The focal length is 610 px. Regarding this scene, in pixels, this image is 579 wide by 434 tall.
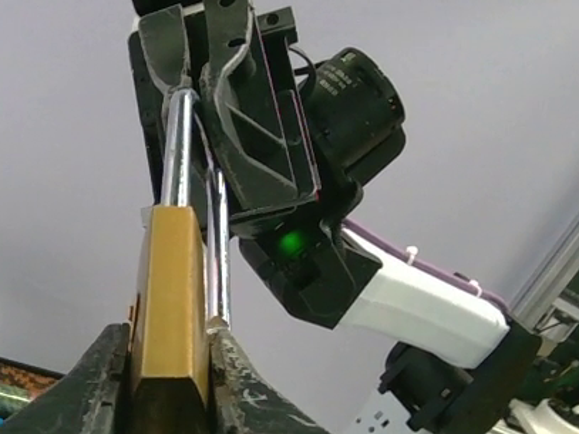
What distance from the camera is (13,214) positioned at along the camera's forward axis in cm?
80.6

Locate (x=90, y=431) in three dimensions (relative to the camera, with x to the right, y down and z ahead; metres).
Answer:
(-0.028, 0.030, 0.080)

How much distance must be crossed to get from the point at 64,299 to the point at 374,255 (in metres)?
0.575

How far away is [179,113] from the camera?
191mm

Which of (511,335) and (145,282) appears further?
(511,335)

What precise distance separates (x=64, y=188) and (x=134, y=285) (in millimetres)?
171

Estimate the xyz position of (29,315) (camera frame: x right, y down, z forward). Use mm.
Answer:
(-389, 146, 856)

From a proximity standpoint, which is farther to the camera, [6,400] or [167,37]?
[6,400]

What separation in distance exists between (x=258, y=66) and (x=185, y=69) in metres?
0.038

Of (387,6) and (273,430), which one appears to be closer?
(273,430)

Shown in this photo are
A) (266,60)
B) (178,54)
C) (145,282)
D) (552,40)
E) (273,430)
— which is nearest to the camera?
(273,430)

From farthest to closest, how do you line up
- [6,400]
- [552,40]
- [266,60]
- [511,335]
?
[552,40] → [6,400] → [511,335] → [266,60]

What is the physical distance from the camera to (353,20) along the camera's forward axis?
75.6cm

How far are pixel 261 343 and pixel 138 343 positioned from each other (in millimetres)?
806

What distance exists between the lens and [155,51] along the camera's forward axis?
0.861 feet

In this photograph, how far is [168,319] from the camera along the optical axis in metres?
0.114

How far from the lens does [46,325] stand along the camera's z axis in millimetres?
863

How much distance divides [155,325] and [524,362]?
49.4 cm

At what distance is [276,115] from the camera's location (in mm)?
267

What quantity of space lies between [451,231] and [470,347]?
346 millimetres

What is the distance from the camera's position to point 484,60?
78.6 cm

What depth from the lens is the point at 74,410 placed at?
3.38 inches

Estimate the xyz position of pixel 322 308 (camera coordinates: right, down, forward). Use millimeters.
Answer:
(19, 58, 396)
